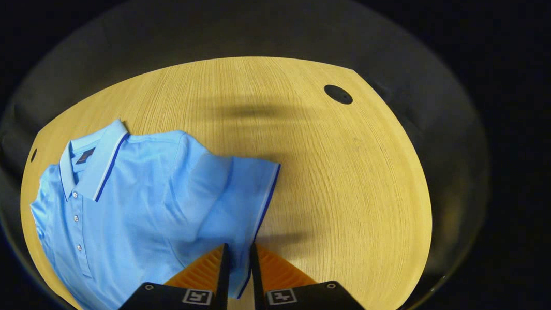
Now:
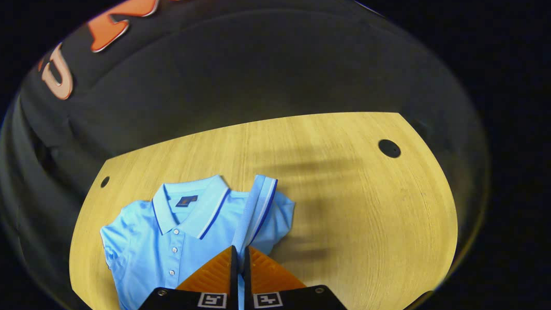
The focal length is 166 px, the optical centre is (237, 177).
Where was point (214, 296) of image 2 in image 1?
on the gripper
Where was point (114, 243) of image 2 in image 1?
[40, 221]
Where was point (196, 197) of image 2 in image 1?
[94, 149]
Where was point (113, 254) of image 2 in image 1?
[41, 233]
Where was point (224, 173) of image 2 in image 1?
[127, 118]
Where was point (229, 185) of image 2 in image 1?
[130, 130]
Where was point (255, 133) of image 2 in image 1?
[173, 74]
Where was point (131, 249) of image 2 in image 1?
[50, 225]
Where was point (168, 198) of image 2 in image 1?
[72, 156]
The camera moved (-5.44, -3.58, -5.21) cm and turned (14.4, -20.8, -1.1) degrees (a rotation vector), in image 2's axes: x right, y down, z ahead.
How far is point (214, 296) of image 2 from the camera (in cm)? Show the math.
Match in image 1: it moves with the camera, so can't triangulate
Estimated depth ≈ 6.4 cm
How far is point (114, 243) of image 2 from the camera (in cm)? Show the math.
Match in image 1: (40, 221)
Lens distortion: too large to triangulate
Estimated depth ≈ 26.6 cm
